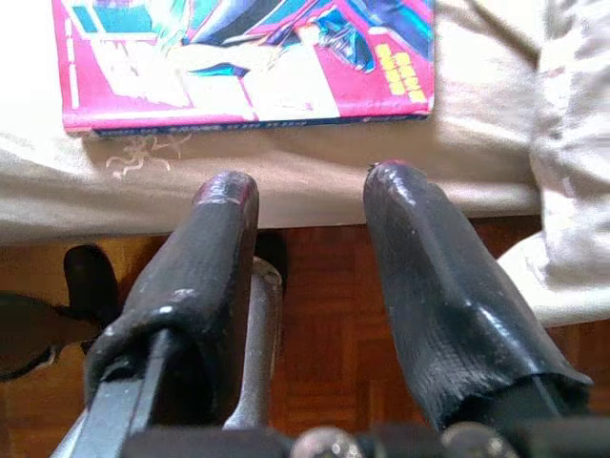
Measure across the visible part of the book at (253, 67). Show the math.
True span: about 21.1 cm
Endpoints: (58, 67), (433, 67)
Span in the image = 433 - 58 = 375 px
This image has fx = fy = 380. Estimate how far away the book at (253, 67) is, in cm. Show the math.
Depth = focal length * true span / span in the image = 380 * 21.1 / 375 = 21.4 cm
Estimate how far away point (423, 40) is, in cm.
20.7
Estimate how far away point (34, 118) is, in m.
0.22
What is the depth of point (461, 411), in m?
0.06
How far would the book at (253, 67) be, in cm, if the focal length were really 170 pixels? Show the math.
Depth = focal length * true span / span in the image = 170 * 21.1 / 375 = 9.6 cm
